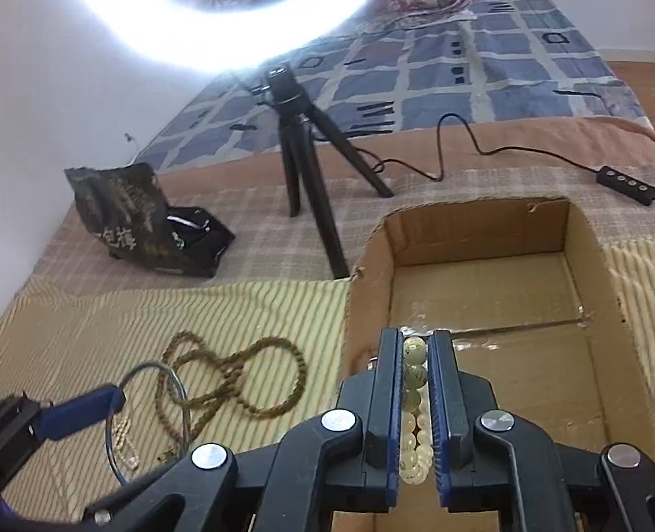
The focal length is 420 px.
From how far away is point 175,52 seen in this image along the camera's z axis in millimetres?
283

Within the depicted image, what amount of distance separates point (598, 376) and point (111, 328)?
0.490m

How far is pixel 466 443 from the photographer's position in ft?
0.243

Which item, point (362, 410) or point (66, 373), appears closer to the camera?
point (362, 410)

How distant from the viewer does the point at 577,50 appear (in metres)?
0.651

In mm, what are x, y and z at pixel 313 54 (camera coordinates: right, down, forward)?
(-54, -546, 979)

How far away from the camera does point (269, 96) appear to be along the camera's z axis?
0.341 meters

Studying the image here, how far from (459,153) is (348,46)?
651 mm

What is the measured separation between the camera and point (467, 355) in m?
0.289

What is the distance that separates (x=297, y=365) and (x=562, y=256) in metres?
0.244

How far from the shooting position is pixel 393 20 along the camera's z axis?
947mm

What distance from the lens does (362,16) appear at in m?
0.958

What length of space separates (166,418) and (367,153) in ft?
1.302

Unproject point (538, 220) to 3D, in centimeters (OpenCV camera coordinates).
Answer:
(17.1, -3.6, 30.4)

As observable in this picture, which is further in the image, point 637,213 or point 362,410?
point 637,213

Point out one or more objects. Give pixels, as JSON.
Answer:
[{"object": "tripod", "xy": [297, 181]}]

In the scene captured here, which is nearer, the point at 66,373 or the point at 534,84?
the point at 66,373

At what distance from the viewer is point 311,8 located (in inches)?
10.08
